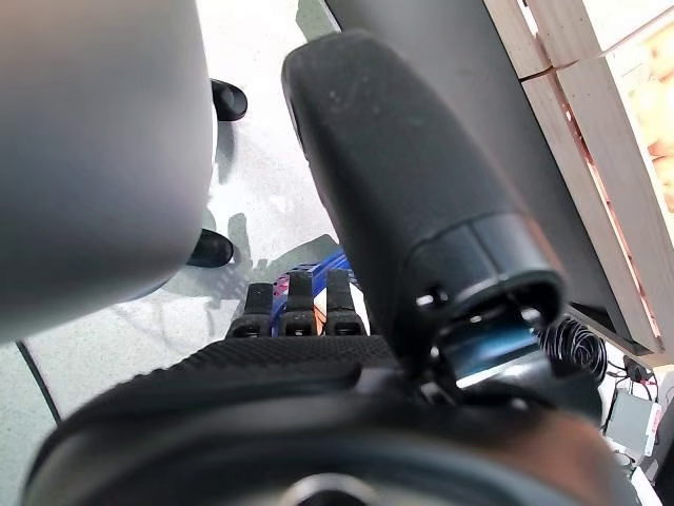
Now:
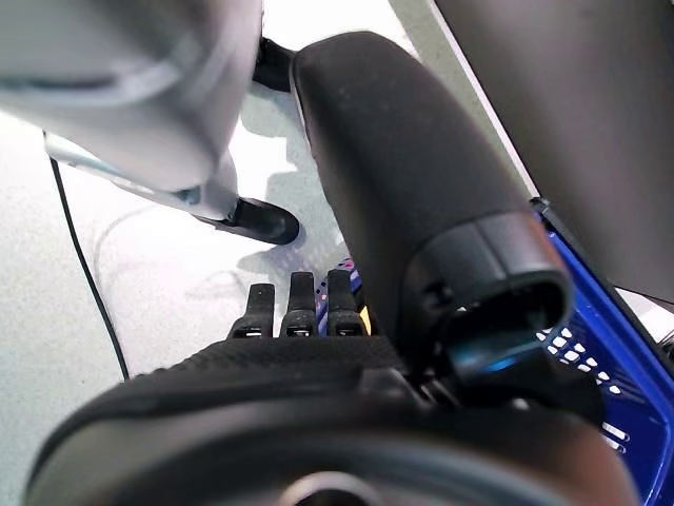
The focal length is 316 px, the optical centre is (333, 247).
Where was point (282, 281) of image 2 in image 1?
[220, 302]
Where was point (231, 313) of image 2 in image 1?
[165, 342]
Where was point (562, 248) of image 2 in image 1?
hidden
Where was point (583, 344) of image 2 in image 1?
hidden
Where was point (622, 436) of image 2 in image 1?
hidden
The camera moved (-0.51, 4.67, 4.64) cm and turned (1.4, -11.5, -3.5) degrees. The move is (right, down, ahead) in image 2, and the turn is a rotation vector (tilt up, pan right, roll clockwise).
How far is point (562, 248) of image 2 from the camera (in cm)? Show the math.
Same point in image 1: hidden, so can't triangulate
Depth by eye: about 28.7 cm
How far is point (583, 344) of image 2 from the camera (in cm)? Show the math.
Same point in image 1: hidden, so can't triangulate
Depth by eye: about 35.0 cm
